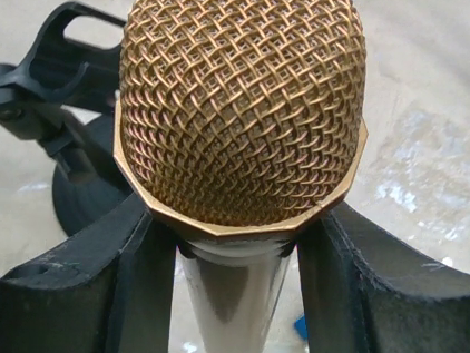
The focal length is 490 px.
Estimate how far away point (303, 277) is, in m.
0.131
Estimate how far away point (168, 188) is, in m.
0.087
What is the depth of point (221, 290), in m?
0.123
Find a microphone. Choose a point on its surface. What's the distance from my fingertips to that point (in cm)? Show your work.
Where the fingertips would meet: at (236, 207), depth: about 14.8 cm
Microphone: at (238, 143), depth: about 7.8 cm
Ahead = object depth - fingertip depth = 7.8 - 14.8 = -7.0 cm
Right of the fingertips: about 0.1 cm
Down from the fingertips: about -2.3 cm
Straight-line distance = sqrt(ahead^2 + right^2 + down^2) = sqrt((-7.0)^2 + 0.1^2 + (-2.3)^2) = 7.4 cm
